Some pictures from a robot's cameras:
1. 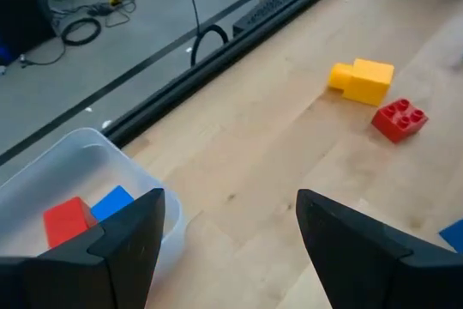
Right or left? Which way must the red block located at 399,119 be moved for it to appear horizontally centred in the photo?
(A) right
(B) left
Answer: (B)
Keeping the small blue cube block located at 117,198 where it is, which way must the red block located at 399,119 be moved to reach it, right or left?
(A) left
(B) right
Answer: (A)
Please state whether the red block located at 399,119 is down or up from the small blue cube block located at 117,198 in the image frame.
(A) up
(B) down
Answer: (A)
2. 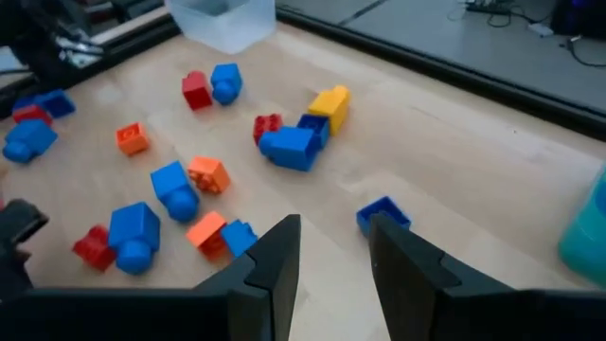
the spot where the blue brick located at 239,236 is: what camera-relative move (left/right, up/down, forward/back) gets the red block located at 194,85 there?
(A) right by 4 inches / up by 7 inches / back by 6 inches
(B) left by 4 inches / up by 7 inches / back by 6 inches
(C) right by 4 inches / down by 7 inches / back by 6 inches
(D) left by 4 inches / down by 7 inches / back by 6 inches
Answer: (C)
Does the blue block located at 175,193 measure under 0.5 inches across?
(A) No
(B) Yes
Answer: (A)
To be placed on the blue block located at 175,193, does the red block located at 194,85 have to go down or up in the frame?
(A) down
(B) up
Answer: (A)
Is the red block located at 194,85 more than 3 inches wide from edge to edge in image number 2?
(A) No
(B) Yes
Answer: (A)
